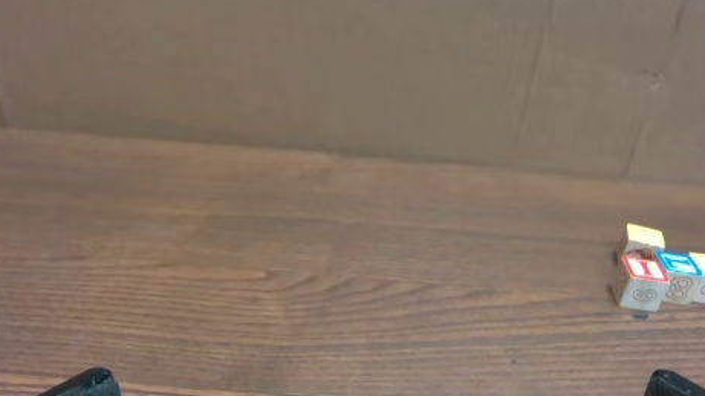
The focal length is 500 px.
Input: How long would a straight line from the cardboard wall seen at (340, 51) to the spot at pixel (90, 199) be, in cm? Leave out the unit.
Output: 30.2
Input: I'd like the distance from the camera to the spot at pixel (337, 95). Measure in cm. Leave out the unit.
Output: 59.3
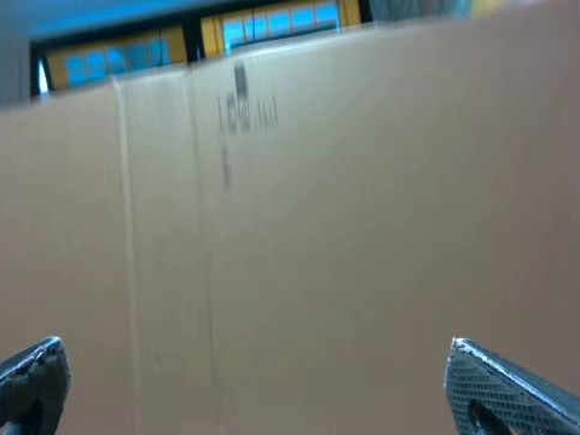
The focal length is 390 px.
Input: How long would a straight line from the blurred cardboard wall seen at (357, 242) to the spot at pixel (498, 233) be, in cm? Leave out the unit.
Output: 21.8
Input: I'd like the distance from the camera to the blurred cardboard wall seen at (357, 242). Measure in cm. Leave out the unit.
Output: 65.2
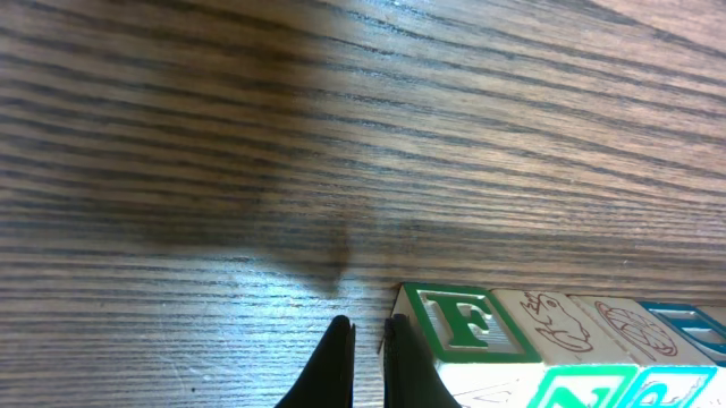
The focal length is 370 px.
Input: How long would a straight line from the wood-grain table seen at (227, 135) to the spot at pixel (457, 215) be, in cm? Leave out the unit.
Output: 6.3
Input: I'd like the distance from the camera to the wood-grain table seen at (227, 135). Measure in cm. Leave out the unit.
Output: 8.1
